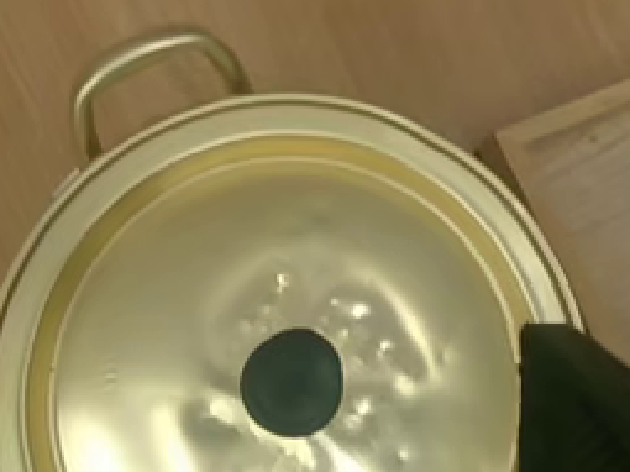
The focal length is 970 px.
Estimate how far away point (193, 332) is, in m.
0.272
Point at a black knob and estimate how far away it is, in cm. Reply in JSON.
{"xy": [295, 381], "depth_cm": 25.5}
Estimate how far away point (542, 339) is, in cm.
10.8
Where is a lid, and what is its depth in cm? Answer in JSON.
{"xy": [161, 446], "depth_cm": 26.2}
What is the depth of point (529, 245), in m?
0.288
